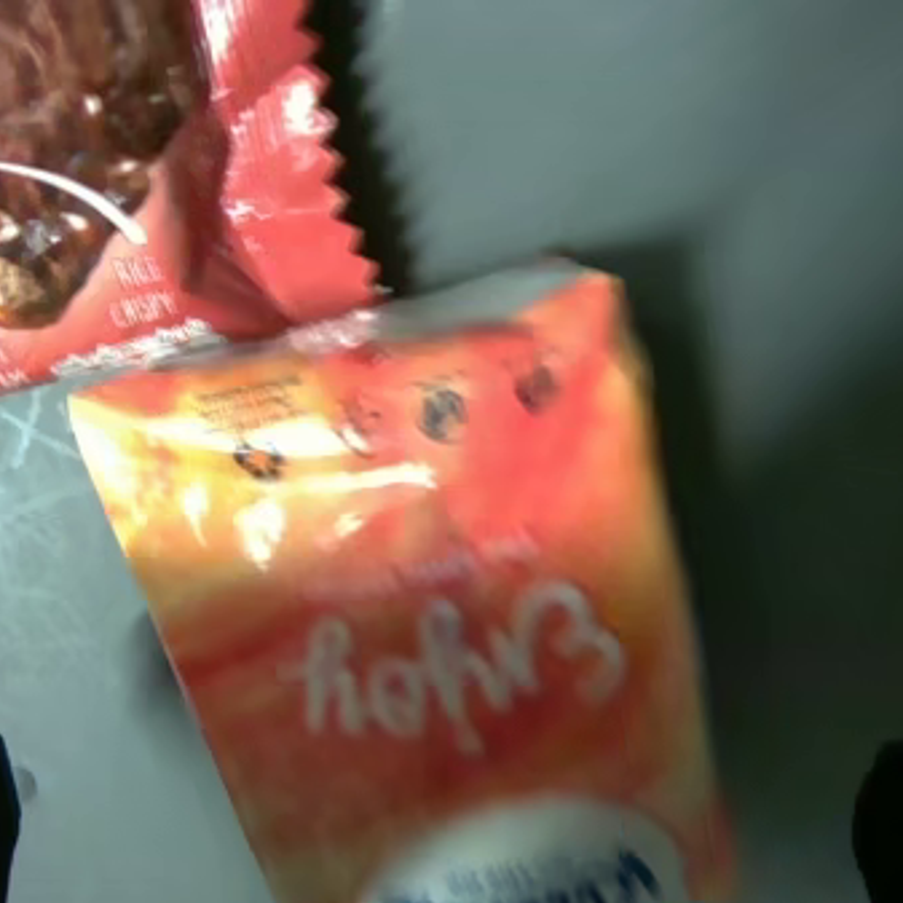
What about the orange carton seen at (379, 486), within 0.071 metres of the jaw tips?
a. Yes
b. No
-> a
